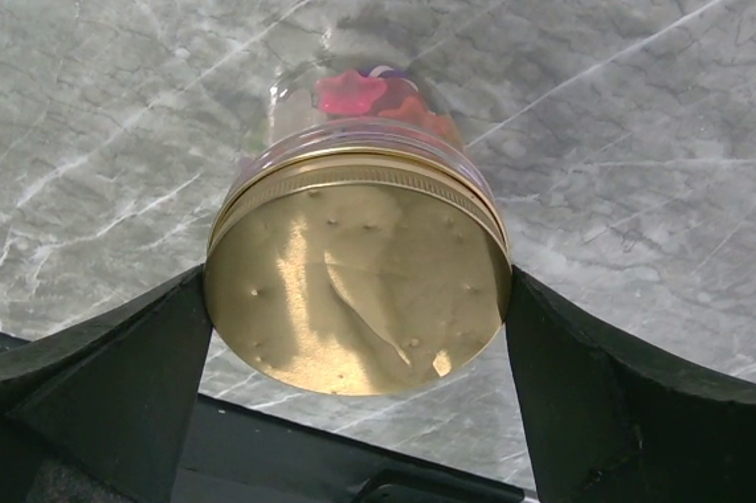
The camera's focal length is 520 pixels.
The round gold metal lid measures 7.6 centimeters across.
